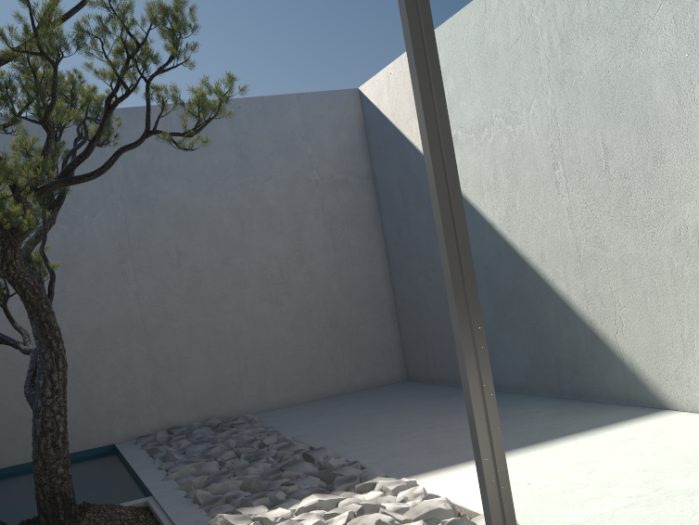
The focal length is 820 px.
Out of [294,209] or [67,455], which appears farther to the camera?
[294,209]

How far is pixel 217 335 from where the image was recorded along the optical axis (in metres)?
7.02

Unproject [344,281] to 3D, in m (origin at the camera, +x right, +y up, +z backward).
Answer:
(-0.05, -0.17, -7.49)

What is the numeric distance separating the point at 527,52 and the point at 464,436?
11.9ft

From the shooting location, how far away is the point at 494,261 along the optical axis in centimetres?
129

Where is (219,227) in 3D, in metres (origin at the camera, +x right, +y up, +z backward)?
(-1.13, 0.30, -7.11)

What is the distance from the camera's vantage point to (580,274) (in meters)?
1.35

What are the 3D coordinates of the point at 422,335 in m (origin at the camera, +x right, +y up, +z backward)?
(0.64, -0.64, -7.21)

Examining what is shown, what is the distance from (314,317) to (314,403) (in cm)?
77

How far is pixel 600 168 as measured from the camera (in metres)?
1.38

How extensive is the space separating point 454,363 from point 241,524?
3500 millimetres

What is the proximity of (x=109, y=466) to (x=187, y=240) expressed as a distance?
2.04 m

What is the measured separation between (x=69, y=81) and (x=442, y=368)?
399 cm

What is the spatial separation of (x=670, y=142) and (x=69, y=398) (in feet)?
19.6

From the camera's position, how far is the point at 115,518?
12.4 ft

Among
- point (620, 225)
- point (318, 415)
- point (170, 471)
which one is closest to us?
point (620, 225)

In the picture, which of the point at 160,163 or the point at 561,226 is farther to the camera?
the point at 160,163

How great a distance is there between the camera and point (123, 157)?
686cm

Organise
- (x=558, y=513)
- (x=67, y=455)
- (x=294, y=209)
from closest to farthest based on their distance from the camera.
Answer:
(x=558, y=513), (x=67, y=455), (x=294, y=209)

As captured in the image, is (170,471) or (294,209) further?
(294,209)

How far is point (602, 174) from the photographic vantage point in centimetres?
138

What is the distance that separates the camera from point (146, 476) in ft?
16.5

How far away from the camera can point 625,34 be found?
1.42 meters
